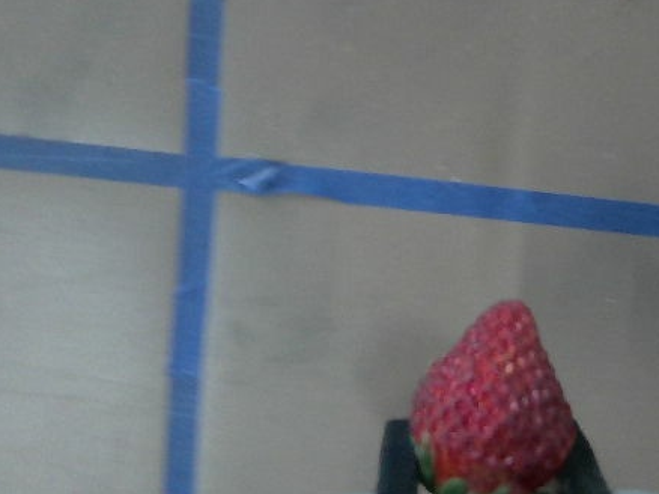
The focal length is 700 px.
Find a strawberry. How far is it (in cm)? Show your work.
Location: (491, 423)
Edges: (414, 445), (561, 386)
Span in pixels = √((561 - 414)² + (445 - 386)²) = 158 px
True span ≈ 3.2 cm
Distance = focal length × true span / span in pixels = 700 × 3.2 / 158 = 14.2 cm
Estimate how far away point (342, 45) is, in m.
0.206
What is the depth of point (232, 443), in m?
0.216
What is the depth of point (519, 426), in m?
0.132
